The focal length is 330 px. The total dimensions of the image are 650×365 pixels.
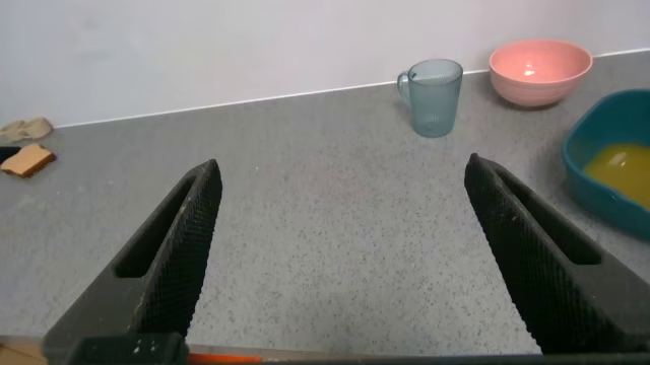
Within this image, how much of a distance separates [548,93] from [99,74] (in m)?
0.98

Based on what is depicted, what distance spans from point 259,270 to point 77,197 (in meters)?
0.49

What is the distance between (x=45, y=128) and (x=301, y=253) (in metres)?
0.94

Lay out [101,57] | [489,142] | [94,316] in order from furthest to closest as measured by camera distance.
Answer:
[101,57], [489,142], [94,316]

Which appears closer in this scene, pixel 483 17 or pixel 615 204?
pixel 615 204

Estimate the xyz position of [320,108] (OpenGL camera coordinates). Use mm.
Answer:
(4, 159, -722)

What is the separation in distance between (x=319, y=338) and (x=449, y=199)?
266 millimetres

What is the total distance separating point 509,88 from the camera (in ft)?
1.77

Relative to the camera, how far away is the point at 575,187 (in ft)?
1.29

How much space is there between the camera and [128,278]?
73mm

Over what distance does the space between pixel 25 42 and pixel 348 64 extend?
78.1 cm

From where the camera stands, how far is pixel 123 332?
0.06 metres

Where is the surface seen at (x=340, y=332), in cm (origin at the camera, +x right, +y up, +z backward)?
(2.6, -17.8, -38.4)

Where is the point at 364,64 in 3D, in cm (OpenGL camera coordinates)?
(9.9, 25.4, -71.2)

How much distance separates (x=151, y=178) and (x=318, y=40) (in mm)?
453

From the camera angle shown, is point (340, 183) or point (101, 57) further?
point (101, 57)

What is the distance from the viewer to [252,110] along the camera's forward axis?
0.78 m

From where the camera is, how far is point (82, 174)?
75.2 centimetres

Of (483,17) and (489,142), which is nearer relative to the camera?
(489,142)

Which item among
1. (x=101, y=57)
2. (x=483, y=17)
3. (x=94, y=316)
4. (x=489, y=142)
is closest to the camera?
(x=94, y=316)

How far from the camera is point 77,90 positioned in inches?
34.38

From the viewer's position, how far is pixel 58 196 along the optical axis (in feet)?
2.34

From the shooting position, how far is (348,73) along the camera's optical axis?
732 mm
